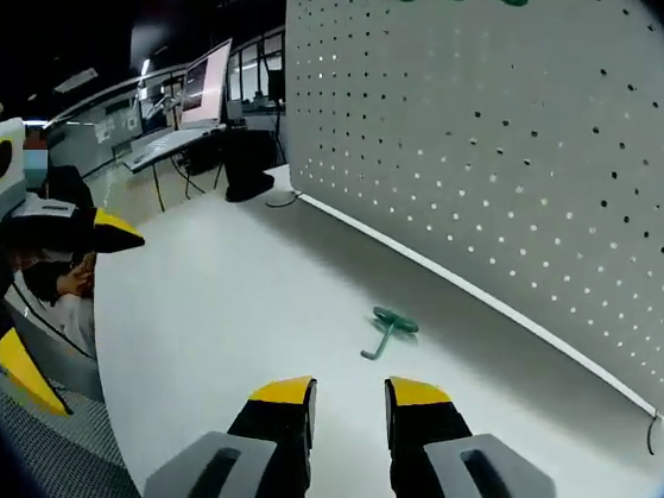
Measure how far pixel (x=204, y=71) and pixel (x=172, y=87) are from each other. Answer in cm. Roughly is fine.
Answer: It's about 453 centimetres.
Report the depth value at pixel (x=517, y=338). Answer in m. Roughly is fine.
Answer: Pixel (x=517, y=338) sits about 0.19 metres away.
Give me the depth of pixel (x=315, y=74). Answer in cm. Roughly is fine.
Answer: I'd say 28 centimetres.
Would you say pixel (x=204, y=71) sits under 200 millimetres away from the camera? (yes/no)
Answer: no
